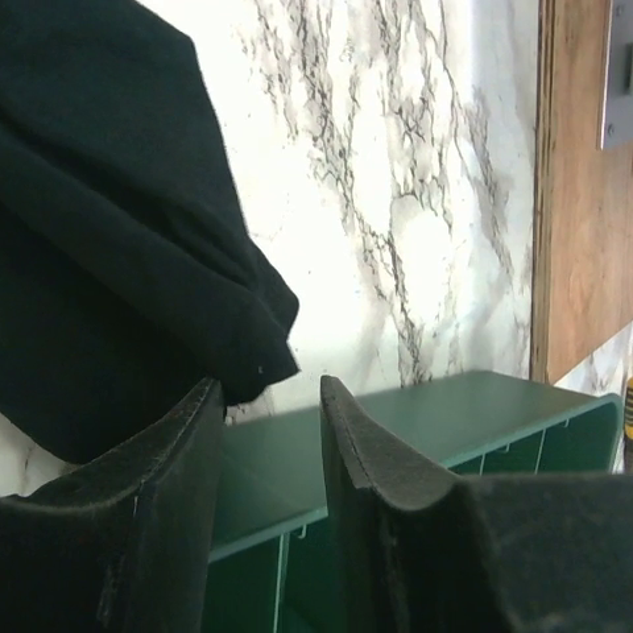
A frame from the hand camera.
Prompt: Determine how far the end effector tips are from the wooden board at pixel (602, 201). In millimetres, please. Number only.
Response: 355

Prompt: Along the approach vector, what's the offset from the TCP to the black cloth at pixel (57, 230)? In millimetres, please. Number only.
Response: 32

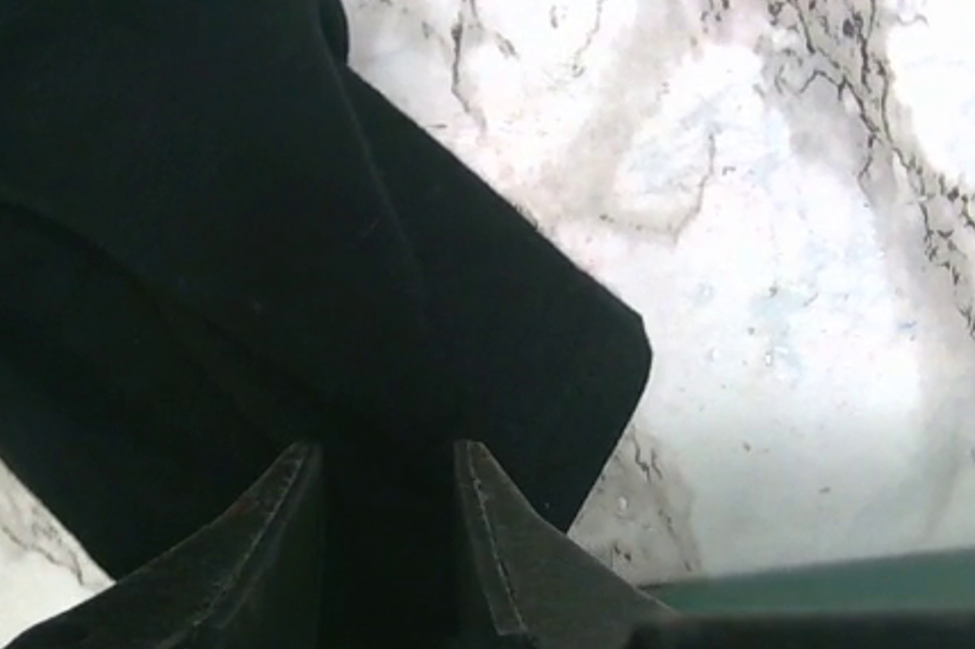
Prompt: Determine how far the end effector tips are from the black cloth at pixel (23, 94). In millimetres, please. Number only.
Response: 87

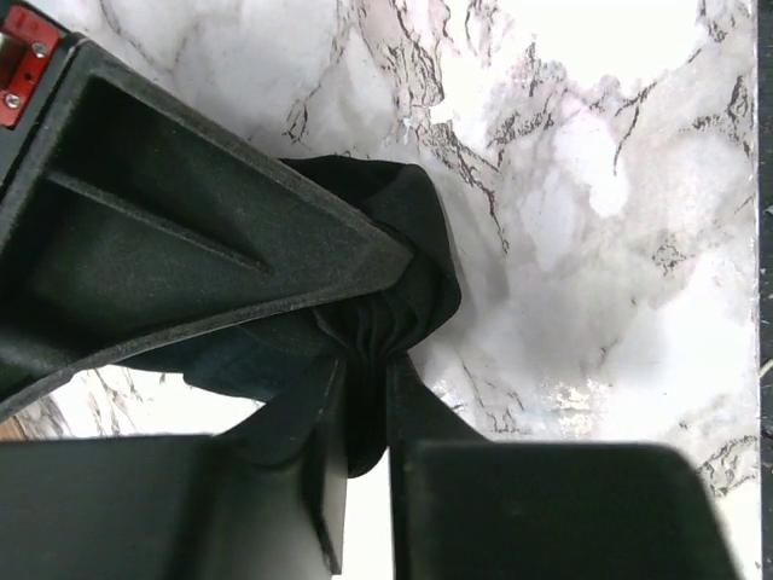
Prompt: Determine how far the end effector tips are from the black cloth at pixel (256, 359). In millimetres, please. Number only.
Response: 43

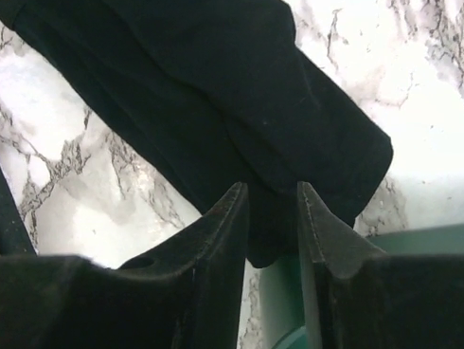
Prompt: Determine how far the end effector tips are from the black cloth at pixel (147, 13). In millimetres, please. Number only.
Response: 90

